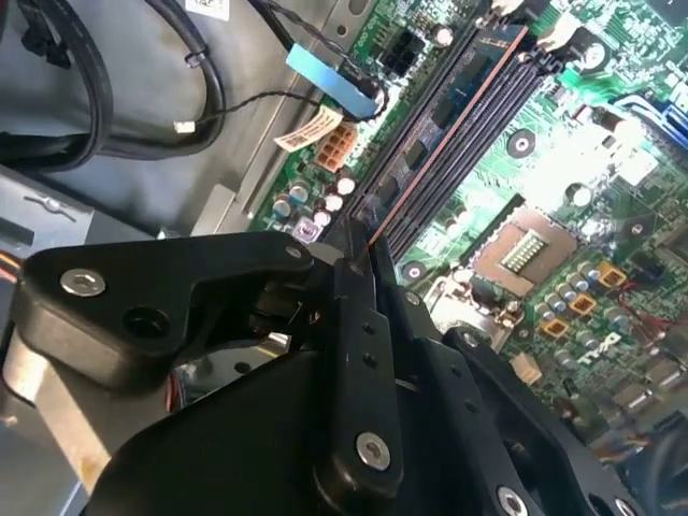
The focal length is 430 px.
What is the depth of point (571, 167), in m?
0.181
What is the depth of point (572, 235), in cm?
19.6
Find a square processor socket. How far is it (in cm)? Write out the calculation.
Location: (527, 249)
Edge pixels: (497, 283), (553, 221)
Size in pixels = √((553 - 497)² + (283 - 221)²) = 84 px
True size ≈ 3.8 cm
Depth = focal length · true size / size in pixels = 430 · 3.8 / 84 = 19.5 cm
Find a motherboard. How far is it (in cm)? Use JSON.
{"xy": [519, 171], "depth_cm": 18.2}
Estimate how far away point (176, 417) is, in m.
0.063
